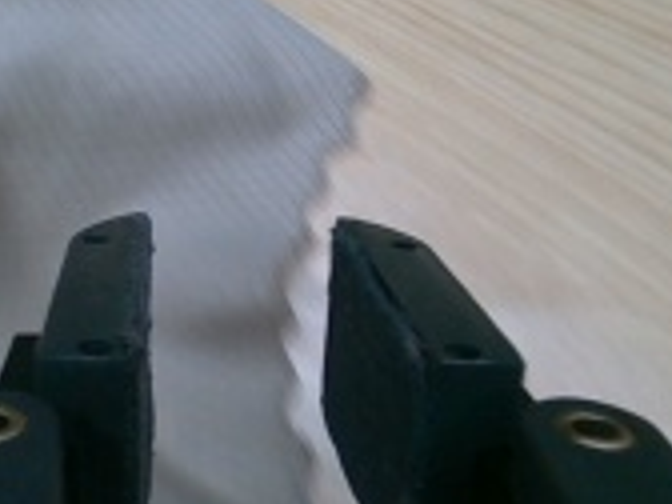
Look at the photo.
Between the surface at (390, 258) and the surface at (454, 134), the greater distance from the camera belongs to the surface at (454, 134).
Between the surface at (178, 326) and the surface at (518, 222), the one lying at greater depth is the surface at (518, 222).
The depth of the surface at (466, 122) is 190mm.
The distance of the surface at (390, 258) from the surface at (270, 194) is about 79mm.
The 3D distance between the surface at (518, 222) and the surface at (178, 326) comes to 70mm.
